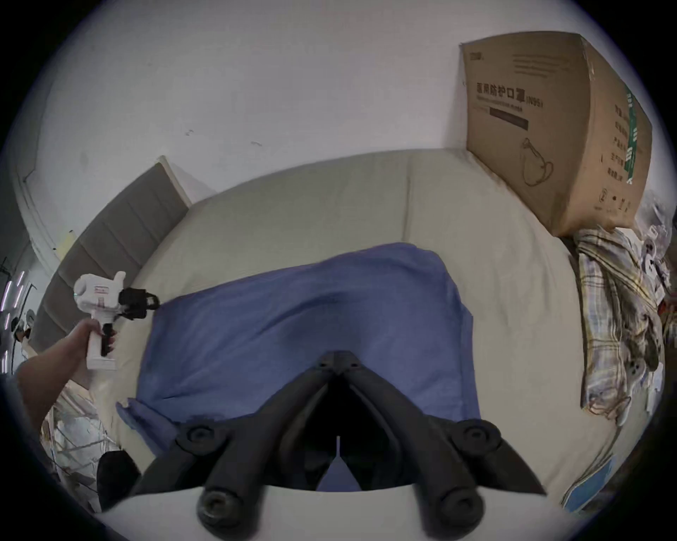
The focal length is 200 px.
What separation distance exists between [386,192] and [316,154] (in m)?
0.48

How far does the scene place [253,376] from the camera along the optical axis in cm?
24.8

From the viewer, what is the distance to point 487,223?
1.120 ft

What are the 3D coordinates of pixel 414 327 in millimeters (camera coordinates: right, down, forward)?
(98, 72, 239)

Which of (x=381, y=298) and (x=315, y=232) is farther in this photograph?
(x=315, y=232)

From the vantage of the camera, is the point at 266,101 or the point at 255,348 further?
the point at 266,101

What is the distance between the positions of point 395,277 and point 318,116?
2.446 ft

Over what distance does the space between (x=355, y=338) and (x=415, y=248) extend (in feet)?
0.57

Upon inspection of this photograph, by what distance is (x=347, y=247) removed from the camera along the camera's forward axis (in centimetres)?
37.9

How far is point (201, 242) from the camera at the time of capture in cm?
56.4

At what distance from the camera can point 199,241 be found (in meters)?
0.58

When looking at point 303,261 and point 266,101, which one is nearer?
point 303,261

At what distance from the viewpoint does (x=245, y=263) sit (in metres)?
0.42

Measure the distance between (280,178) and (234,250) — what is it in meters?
0.44

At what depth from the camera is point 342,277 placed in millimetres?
313

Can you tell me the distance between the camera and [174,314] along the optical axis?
1.219 feet

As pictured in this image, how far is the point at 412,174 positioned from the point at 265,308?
1.777 ft

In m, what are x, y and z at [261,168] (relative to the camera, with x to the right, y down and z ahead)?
(-0.372, -0.490, 0.837)

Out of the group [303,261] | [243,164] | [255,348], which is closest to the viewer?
[255,348]

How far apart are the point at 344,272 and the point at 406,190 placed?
12.33 inches

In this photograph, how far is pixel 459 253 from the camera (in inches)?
12.20

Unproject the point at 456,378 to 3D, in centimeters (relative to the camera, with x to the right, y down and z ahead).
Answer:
(14.1, 12.8, 19.0)

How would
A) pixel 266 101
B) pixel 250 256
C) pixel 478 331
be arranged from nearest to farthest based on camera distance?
pixel 478 331
pixel 250 256
pixel 266 101
